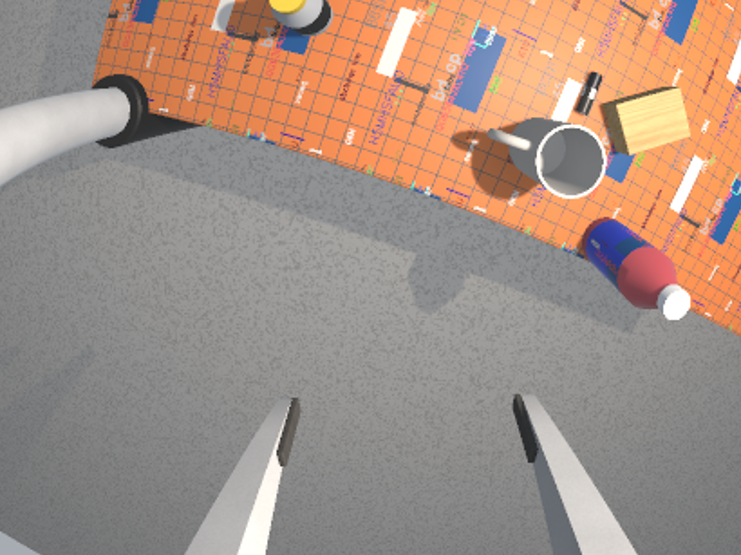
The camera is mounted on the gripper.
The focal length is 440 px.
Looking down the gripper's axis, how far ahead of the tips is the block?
13.0 in
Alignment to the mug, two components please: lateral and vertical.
right 6.9 in and up 1.5 in
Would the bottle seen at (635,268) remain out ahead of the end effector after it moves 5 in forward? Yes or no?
yes
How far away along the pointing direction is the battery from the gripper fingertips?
13.9 in
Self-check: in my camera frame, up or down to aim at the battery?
up
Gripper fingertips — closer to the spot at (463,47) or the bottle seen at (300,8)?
the bottle seen at (300,8)
